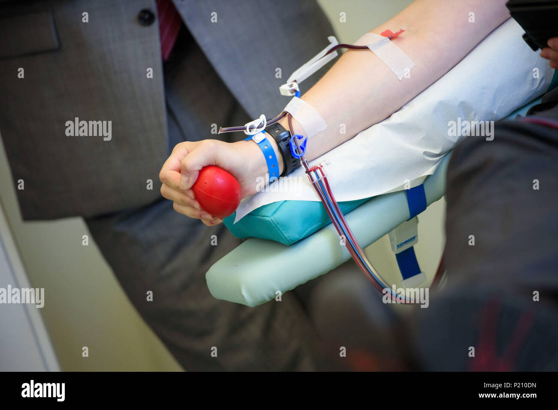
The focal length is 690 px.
Width-wise, the white plastic connector near (310,67) comes in at 16mm.
The white medical tape near (387,53) has a width of 27mm.
The gray trousers near (192,252) appears at a camera distance of 1157mm.
Based on the photo, the length of the white medical tape near (387,53) is estimated at 75mm.
